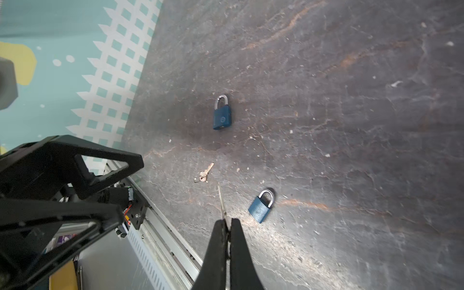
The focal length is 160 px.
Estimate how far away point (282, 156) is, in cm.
22.9
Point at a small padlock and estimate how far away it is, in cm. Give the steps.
Pixel: (258, 209)
Edge pixels: (254, 200), (269, 210)
Size in pixels = sqrt((269 - 254)**2 + (210 - 200)**2) = 18 px
Physical size ~ 2.4 cm
Depth = focal length * physical size / size in pixels = 160 * 2.4 / 18 = 21.3 cm
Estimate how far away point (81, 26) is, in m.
0.554
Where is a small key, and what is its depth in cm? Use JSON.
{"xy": [203, 173], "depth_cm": 31.8}
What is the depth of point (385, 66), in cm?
17.8
